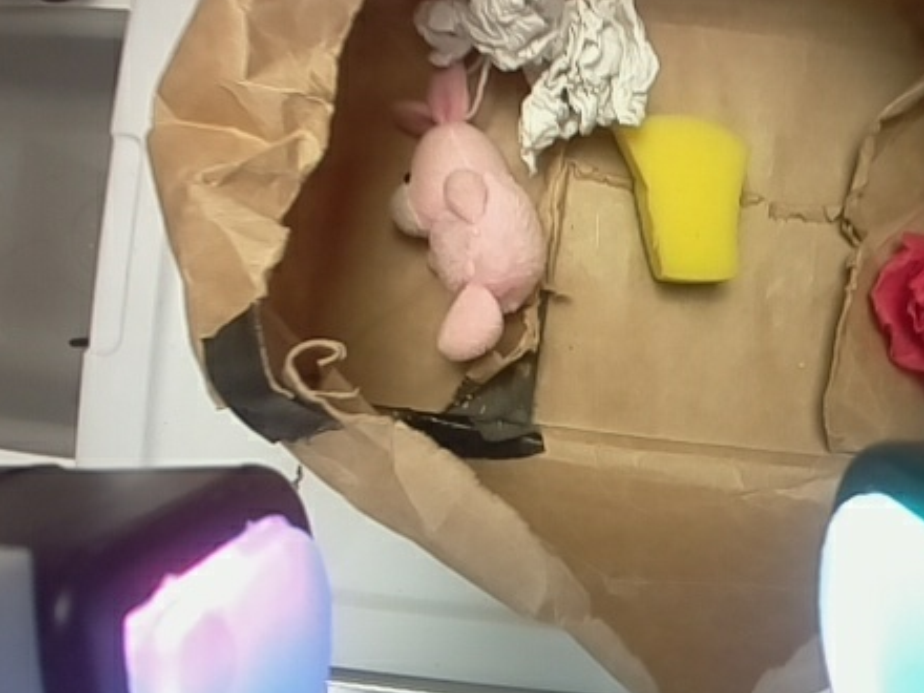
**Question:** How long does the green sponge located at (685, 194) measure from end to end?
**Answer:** Probably 5 cm.

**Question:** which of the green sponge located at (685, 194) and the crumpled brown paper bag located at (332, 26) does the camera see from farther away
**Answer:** the green sponge

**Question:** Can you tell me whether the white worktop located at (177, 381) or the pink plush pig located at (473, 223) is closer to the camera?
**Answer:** The nearer one is the pink plush pig.

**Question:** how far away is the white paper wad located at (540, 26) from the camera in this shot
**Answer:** The white paper wad located at (540, 26) sits about 20 cm away.

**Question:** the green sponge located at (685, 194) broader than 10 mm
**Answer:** Yes.

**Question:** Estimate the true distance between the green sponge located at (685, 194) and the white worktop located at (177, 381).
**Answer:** About 19 cm.

